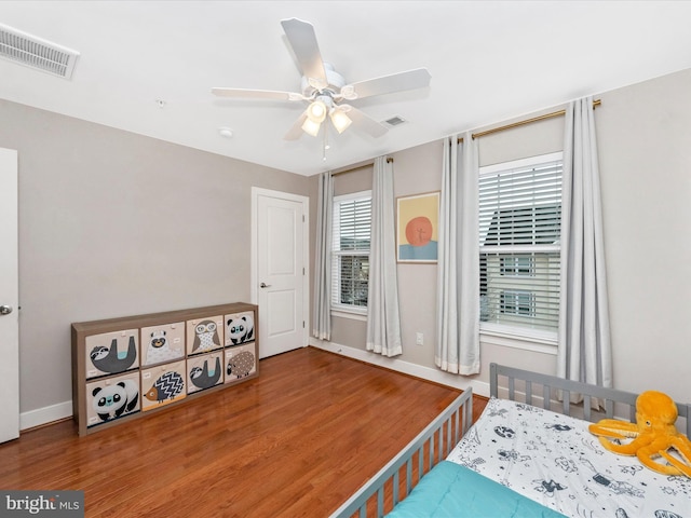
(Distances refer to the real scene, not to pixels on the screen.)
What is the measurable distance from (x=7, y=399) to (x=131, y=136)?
2.28 meters

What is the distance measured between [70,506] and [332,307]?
2.94 meters

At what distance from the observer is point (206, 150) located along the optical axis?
3.31 m

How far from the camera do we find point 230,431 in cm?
229

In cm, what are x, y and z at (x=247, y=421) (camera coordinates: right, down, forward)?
(-79, 132, 242)

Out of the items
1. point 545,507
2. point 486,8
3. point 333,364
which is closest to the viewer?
point 545,507

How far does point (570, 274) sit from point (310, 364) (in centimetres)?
284

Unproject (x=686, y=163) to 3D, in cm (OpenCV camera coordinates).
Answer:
(220, -62, 193)

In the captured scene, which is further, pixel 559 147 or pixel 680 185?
pixel 559 147

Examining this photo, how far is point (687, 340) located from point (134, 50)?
3849 mm

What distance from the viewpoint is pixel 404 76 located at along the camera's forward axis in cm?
150

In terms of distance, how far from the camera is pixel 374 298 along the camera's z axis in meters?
3.52

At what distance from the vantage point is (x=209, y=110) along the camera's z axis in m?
2.44

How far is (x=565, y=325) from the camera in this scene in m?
2.27

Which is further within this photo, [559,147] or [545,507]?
[559,147]

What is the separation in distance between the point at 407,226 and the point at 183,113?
2.37 meters

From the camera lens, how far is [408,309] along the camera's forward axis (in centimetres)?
335

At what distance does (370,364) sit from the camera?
12.0 ft

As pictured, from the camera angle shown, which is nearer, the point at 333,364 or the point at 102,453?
the point at 102,453

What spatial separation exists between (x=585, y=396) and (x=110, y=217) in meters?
3.89

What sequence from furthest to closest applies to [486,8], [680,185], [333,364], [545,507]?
[333,364] → [680,185] → [486,8] → [545,507]

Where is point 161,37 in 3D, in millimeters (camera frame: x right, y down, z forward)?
(-1008, -1214, 1635)

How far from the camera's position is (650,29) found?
161cm
